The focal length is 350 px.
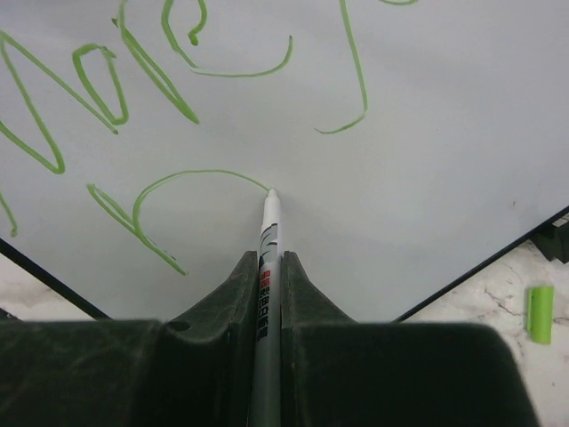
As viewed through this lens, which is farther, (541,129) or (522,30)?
(541,129)

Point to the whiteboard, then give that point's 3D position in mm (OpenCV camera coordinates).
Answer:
(436,169), at (87, -27, 203)

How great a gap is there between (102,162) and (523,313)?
0.298m

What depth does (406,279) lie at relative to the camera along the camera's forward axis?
0.239 m

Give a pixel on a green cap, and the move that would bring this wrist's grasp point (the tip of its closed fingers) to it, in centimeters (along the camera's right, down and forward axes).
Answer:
(539, 313), offset (19.1, 5.2, 10.3)

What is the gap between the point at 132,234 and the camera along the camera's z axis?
0.552ft

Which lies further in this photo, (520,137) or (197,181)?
(520,137)

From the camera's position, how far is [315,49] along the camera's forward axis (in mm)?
153

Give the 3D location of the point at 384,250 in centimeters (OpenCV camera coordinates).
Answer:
(6.1, 2.2, 22.0)

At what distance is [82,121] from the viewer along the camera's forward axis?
0.459ft

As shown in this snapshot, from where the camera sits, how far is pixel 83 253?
0.543ft

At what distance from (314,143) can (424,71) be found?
0.066m

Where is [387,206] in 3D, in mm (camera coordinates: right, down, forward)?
(59, -5, 205)

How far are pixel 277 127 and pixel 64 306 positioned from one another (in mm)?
308

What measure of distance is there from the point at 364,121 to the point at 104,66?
0.118 m

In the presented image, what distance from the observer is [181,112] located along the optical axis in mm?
149

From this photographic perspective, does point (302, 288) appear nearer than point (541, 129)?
Yes

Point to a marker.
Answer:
(269, 233)

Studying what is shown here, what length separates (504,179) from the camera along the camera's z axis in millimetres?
222

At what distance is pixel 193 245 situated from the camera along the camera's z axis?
0.181 metres
